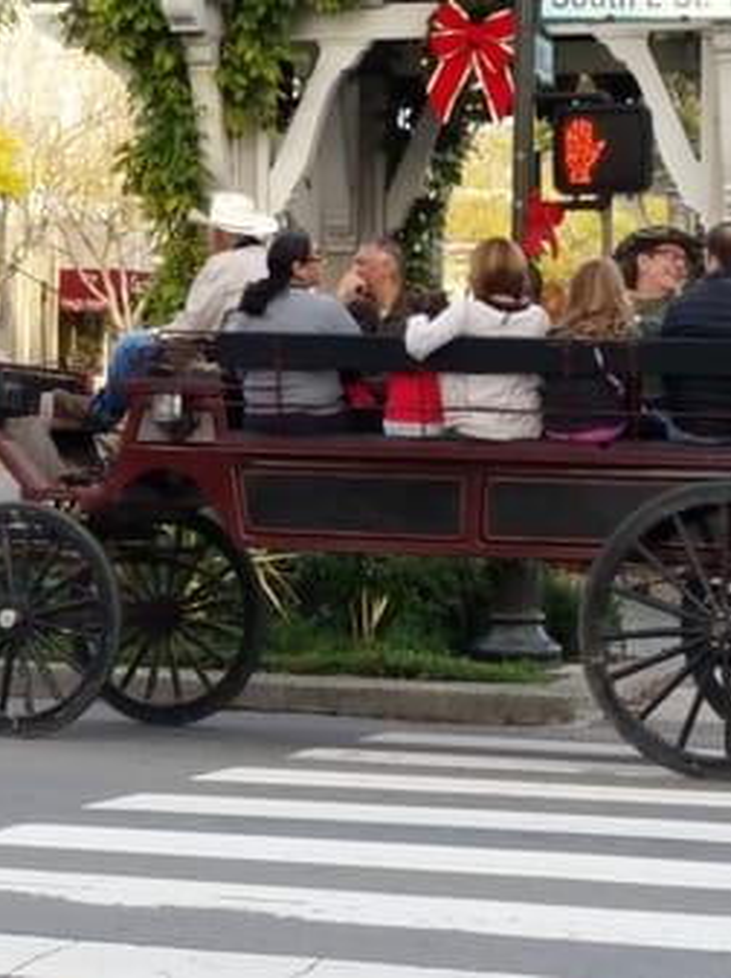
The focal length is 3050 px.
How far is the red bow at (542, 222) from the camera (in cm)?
1696.1
